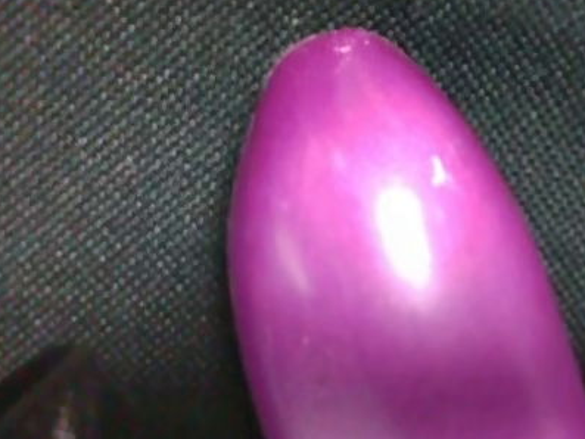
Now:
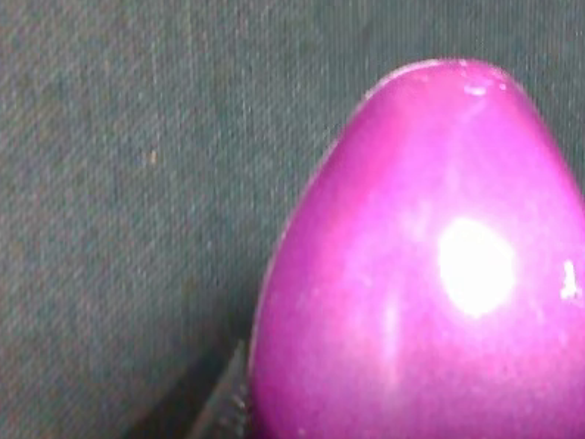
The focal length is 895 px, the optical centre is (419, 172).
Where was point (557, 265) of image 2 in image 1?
moved
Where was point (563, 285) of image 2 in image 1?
moved
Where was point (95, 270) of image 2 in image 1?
out of view
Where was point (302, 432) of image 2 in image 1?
moved
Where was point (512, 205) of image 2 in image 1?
moved
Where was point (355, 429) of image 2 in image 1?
moved
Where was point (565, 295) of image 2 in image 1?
moved
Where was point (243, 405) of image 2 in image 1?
on the gripper
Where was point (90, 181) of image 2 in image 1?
out of view
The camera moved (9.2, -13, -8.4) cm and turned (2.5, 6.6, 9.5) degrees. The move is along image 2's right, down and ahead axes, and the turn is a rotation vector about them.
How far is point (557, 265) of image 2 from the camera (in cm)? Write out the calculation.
Match in image 1: it moved, so can't triangulate
Depth by eye ≈ 10.3 cm
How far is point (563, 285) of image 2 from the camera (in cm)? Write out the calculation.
Match in image 1: it moved, so can't triangulate
Depth by eye ≈ 10.2 cm
